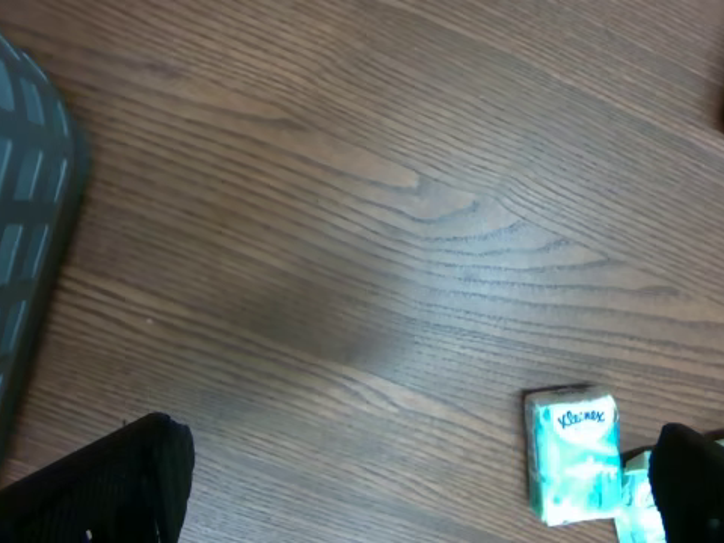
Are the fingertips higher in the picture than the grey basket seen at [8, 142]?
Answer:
No
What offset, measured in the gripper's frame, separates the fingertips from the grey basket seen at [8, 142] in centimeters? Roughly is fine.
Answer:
15 centimeters to the left; 4 centimeters up; 11 centimeters forward
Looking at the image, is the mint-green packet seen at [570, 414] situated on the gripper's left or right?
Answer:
Right
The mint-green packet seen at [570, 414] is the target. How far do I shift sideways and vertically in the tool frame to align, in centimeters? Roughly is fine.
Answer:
9 centimeters to the right; 13 centimeters down
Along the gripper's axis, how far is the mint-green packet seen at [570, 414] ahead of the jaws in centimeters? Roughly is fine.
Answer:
15 centimeters
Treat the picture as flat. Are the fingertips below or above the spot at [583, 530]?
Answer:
Above
